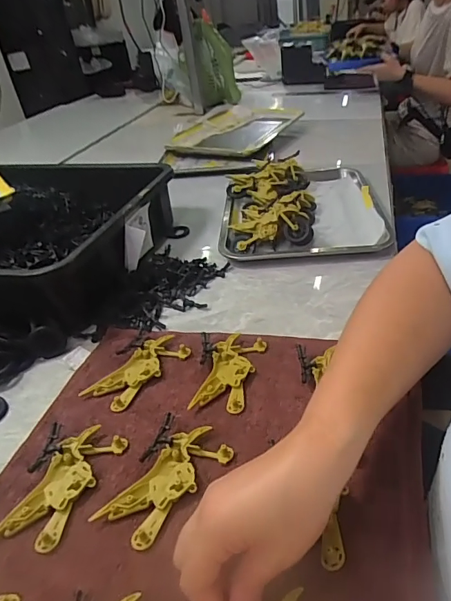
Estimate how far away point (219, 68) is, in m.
1.508
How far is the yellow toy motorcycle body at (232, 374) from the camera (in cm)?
44.8
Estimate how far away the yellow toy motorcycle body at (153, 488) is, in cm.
35.1
